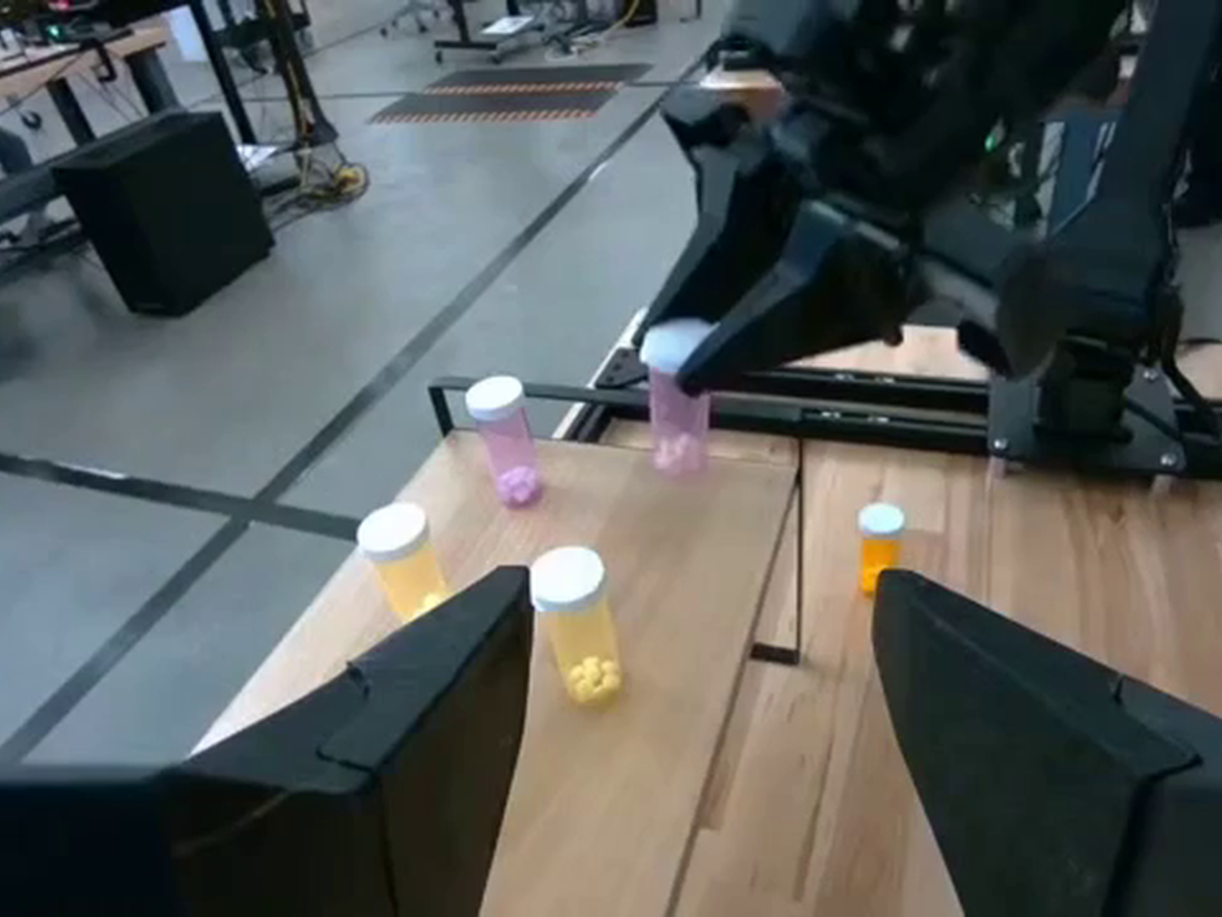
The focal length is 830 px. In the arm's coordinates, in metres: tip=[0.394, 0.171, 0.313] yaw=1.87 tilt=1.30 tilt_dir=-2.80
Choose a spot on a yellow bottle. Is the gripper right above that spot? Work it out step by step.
Yellow bottle: at (568, 571)
Where the gripper would land: below the picture
Error right in the picture ~ -0.052 m
Error up in the picture ~ 0.128 m
Picture right, in the arm's axes = (cos(yaw), sin(yaw)) = (cos(1.87), sin(1.87)) = (-0.295, 0.956)
Picture up, in the arm's axes = (-sin(yaw), cos(yaw)) = (-0.956, -0.295)
Move = error right * picture right + error up * picture up = -0.052 * (-0.295, 0.956) + 0.128 * (-0.956, -0.295) = (-0.107, -0.087) m
Target = tip + move = (0.394, 0.171) + (-0.107, -0.087) = (0.287, 0.084) m
Length of the move = sqrt((-0.107)**2 + (-0.087)**2) = 0.138 m
Lined up (within 0.02 m)? 0.138 >= 0.02, so no
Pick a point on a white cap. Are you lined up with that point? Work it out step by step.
White cap: at (393, 533)
Where the gripper would land: below the picture
Error right in the picture ~ -0.122 m
Error up in the picture ~ 0.158 m
Picture right, in the arm's axes = (cos(yaw), sin(yaw)) = (cos(1.87), sin(1.87)) = (-0.295, 0.956)
Picture up, in the arm's axes = (-sin(yaw), cos(yaw)) = (-0.956, -0.295)
Move = error right * picture right + error up * picture up = -0.122 * (-0.295, 0.956) + 0.158 * (-0.956, -0.295) = (-0.115, -0.163) m
Target = tip + move = (0.394, 0.171) + (-0.115, -0.163) = (0.279, 0.008) m
Length of the move = sqrt((-0.115)**2 + (-0.163)**2) = 0.199 m
Lined up (within 0.02 m)? 0.199 >= 0.02, so no
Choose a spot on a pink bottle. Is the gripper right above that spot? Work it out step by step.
Pink bottle: at (495, 398)
Where the gripper would land: below the picture
Error right in the picture ~ -0.095 m
Error up in the picture ~ 0.243 m
Picture right, in the arm's axes = (cos(yaw), sin(yaw)) = (cos(1.87), sin(1.87)) = (-0.295, 0.956)
Picture up, in the arm's axes = (-sin(yaw), cos(yaw)) = (-0.956, -0.295)
Move = error right * picture right + error up * picture up = -0.095 * (-0.295, 0.956) + 0.243 * (-0.956, -0.295) = (-0.204, -0.163) m
Target = tip + move = (0.394, 0.171) + (-0.204, -0.163) = (0.190, 0.008) m
Length of the move = sqrt((-0.204)**2 + (-0.163)**2) = 0.261 m
Lined up (within 0.02 m)? 0.261 >= 0.02, so no
